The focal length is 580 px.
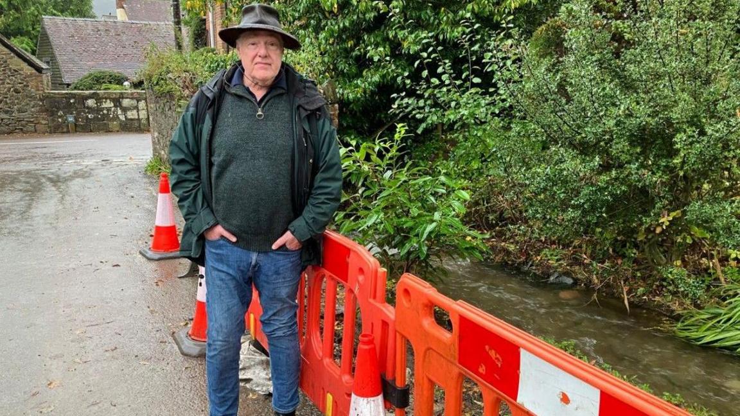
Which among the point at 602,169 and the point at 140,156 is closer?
the point at 602,169

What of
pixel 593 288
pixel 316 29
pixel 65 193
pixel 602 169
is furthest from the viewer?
pixel 65 193

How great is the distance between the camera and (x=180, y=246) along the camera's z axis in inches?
120

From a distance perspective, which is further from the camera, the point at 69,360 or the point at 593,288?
the point at 593,288

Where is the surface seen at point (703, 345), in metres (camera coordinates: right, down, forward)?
(2.60, 1.07, 4.55)

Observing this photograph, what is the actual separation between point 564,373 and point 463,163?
199 inches

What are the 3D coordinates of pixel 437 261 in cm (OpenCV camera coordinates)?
(69, 55, 595)

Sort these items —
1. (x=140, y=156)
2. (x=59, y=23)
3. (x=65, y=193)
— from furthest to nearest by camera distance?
(x=59, y=23)
(x=140, y=156)
(x=65, y=193)

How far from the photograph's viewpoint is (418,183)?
12.7 ft

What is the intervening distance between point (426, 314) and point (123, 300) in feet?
11.9

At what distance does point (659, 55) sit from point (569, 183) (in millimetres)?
1146

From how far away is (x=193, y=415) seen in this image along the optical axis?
3.29 meters

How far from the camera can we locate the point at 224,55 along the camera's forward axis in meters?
9.12

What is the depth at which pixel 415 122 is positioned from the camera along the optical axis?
8656 millimetres

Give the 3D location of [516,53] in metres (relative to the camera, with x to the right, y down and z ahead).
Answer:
(1.42, -1.50, 5.69)

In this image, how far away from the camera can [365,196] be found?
432cm

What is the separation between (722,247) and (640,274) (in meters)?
0.71

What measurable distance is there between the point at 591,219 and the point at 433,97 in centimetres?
292

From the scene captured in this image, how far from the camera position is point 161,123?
447 inches

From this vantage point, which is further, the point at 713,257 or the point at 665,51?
the point at 713,257

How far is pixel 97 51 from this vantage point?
35562mm

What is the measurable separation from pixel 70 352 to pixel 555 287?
4.31 m

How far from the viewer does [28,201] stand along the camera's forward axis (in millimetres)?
9055
